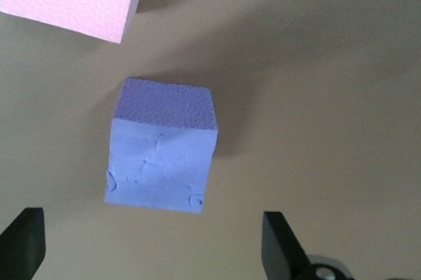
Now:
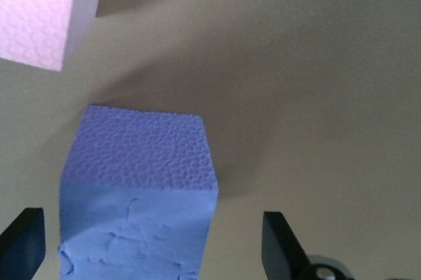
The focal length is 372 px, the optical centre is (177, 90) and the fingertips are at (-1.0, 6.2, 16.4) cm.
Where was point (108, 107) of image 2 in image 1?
[141, 79]
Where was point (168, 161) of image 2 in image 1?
[184, 113]
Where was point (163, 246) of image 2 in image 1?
[179, 172]
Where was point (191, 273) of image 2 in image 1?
[198, 195]
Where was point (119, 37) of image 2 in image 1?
[152, 28]
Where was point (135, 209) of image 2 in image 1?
[161, 142]
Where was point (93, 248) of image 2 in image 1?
[130, 171]
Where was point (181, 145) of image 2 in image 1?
[193, 104]
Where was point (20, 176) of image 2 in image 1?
[74, 131]
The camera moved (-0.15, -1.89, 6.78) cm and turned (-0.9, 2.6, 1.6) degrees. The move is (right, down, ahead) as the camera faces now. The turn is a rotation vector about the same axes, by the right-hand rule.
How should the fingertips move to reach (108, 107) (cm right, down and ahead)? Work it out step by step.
In image 1: (141, 79)
Lens distortion: small
With the camera's turn undone = (141, 79) rotated by (0.9, -2.6, -1.6) degrees = (123, 74)
Shift in y = 74 - 107 = -33 px
Pixels from centre = 74 - 90 = -16 px
Depth = (focal length * move down - pixels from centre * move ahead) / shift = (372 * (-1.89) - (-16) * 6.78) / (-33) = (-703.08 - (-108.48)) / (-33) = -594.6 / (-33) = 18.0 cm
Right of the camera = (x - centre x) * depth / focal length = (108 - 177) * 18.0 / 372 = -3.3 cm
Down from the camera = (y - centre y) * depth / focal length = (107 - 90) * 18.0 / 372 = 0.8 cm
Offset = (right, down, depth) - fingertips = (-3.3, 0.8, 18.0) - (-1.0, 6.2, 16.4) = (-2.3, -5.4, 1.6) cm
Between the fingers? no
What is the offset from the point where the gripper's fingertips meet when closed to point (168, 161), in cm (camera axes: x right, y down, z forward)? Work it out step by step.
In image 1: (184, 113)
Lens distortion: small
With the camera's turn undone = (184, 113) rotated by (0.9, -2.6, -1.6) degrees = (168, 107)
Shift in y = 107 - 161 = -54 px
Pixels from centre = 107 - 90 = 17 px
Depth = (focal length * move down - pixels from centre * move ahead) / shift = (372 * (-1.89) - 17 * 6.78) / (-54) = (-703.08 - 115.26) / (-54) = -818.34 / (-54) = 15.2 cm
Right of the camera = (x - centre x) * depth / focal length = (168 - 177) * 15.2 / 372 = -0.4 cm
Down from the camera = (y - centre y) * depth / focal length = (161 - 90) * 15.2 / 372 = 2.9 cm
Offset = (right, down, depth) - fingertips = (-0.4, 2.9, 15.2) - (-1.0, 6.2, 16.4) = (0.6, -3.3, -1.2) cm
Between the fingers? no
